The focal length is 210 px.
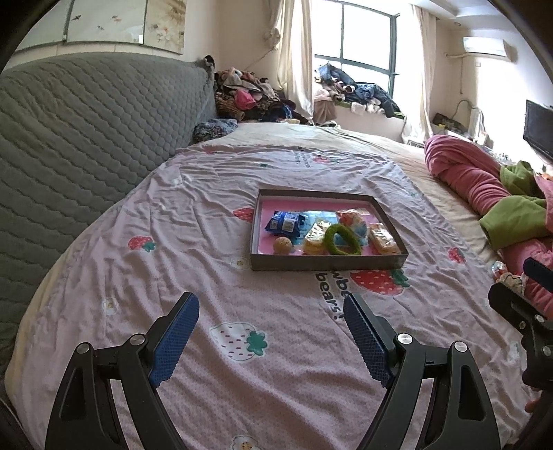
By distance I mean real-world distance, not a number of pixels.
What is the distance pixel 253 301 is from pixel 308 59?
105.80 inches

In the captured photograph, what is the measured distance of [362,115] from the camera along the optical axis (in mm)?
2363

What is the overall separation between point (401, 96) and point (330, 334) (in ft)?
12.03

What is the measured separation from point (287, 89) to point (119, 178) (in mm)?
2245

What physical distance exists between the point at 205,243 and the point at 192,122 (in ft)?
3.40

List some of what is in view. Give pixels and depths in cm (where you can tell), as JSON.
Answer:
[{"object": "green fuzzy ring", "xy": [340, 239]}, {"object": "blue snack packet", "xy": [285, 223], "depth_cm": 42.4}, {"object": "grey quilted headboard", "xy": [86, 132]}, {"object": "orange packet", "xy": [382, 239], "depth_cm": 38.9}, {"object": "shallow grey box", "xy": [325, 266], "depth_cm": 36.5}, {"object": "pink strawberry-print sheet", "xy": [207, 242], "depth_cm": 40.8}]

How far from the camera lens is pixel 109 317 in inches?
9.84

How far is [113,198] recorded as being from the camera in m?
0.55

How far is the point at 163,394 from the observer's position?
6.99 inches

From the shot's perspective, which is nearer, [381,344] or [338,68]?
[381,344]

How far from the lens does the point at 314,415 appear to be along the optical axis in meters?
0.17

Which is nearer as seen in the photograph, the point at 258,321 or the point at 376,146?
the point at 258,321

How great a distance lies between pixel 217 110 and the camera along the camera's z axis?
1.51m

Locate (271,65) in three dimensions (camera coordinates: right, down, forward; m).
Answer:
(-0.020, -2.044, 1.934)

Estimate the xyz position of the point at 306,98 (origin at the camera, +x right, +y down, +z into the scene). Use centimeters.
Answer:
(39.7, -164.8, 212.4)

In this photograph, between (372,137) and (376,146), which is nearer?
(376,146)

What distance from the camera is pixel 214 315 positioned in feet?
0.92

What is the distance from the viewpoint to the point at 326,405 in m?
0.18
